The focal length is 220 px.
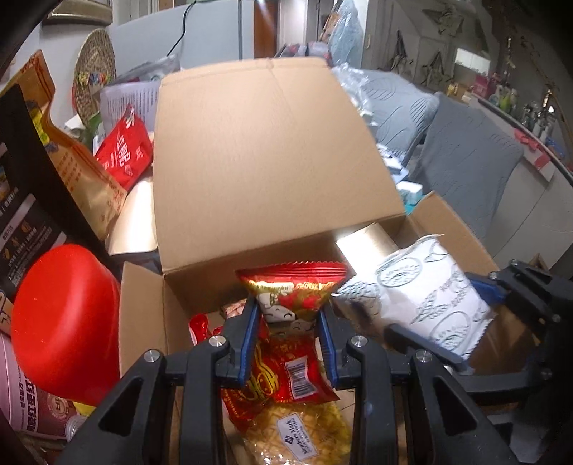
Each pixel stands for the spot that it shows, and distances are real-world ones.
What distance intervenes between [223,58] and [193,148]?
69.1 cm

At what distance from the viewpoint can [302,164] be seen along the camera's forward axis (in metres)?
0.188

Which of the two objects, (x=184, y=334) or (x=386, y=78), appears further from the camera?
(x=386, y=78)

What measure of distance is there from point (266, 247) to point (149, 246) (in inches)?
5.36

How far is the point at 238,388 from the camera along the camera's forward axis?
0.066 m

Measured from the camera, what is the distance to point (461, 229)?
5.82 inches

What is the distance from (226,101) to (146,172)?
0.445ft

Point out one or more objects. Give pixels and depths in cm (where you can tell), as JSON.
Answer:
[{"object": "red snack pack", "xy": [291, 286], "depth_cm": 9.7}, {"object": "yellow snack bag", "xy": [300, 432]}, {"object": "red lid", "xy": [64, 322]}]

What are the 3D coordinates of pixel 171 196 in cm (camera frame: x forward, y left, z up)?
(16.1, 9.4, 3.8)

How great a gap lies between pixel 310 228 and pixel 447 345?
0.132 m

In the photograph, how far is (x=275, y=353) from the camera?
0.407 feet

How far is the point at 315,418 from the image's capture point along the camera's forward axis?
0.408ft

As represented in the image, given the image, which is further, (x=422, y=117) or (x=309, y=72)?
(x=422, y=117)

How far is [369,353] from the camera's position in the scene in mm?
69

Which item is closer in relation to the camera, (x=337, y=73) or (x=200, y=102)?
(x=200, y=102)

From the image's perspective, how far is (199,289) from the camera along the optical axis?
0.177 metres

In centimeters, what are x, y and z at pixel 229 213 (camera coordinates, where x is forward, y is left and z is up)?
(16.7, 4.4, 2.3)

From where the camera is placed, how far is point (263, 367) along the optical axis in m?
0.120
